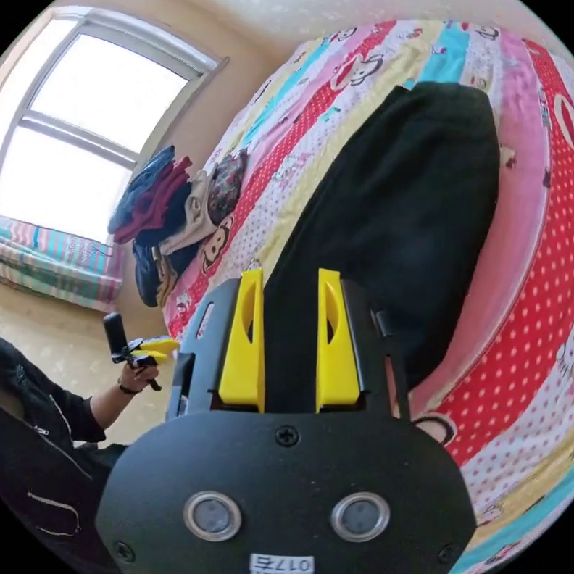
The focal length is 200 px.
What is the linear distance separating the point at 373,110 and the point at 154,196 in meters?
0.533

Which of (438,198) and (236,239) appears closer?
(438,198)

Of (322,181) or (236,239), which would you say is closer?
(322,181)

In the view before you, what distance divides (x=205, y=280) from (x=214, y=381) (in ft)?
1.582

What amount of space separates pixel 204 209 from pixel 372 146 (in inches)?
17.42

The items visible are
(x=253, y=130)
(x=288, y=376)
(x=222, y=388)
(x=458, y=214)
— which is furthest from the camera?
(x=253, y=130)

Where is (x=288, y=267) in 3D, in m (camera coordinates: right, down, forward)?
(0.003, -0.031, 0.315)

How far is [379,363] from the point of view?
6.9 centimetres

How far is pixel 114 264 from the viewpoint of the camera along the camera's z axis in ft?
3.441

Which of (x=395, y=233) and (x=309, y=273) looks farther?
(x=309, y=273)

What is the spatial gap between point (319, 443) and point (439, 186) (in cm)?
26.2

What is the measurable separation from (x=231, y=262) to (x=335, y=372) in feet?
1.313

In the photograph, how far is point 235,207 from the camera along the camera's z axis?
1.596ft

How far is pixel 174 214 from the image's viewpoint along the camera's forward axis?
18.62 inches

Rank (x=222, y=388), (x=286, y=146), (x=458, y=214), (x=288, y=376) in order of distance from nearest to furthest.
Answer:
(x=222, y=388), (x=458, y=214), (x=288, y=376), (x=286, y=146)

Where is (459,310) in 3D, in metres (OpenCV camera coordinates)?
(0.176, 0.026, 0.163)

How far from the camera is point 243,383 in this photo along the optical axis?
0.064m

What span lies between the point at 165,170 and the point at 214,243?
0.254 m

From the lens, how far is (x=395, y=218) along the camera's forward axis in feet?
0.692

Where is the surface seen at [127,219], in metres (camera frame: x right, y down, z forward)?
(-0.404, -0.165, 0.402)

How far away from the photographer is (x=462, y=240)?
0.509ft

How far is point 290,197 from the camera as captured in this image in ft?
1.173

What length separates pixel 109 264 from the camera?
1.023 metres
